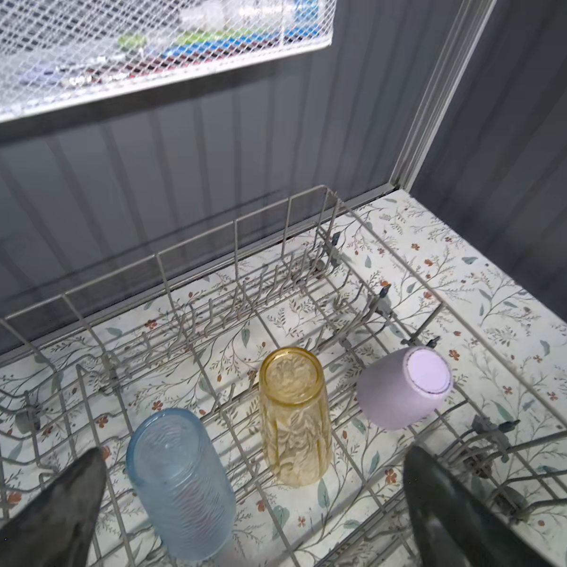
If a vertical line swept across the image from right to left, which would it hit last: the lavender tumbler at (406, 382) or the blue cup at (176, 471)?
Answer:
the blue cup
If y increases upward from the bottom of the image, is the y of the blue cup at (176, 471) minus the y of the lavender tumbler at (406, 382) negative or positive?
Answer:
negative
If the photo were cut vertically halfway between the blue cup at (176, 471) and the lavender tumbler at (406, 382), would the lavender tumbler at (406, 382) be on the left or right piece?
Answer:
right
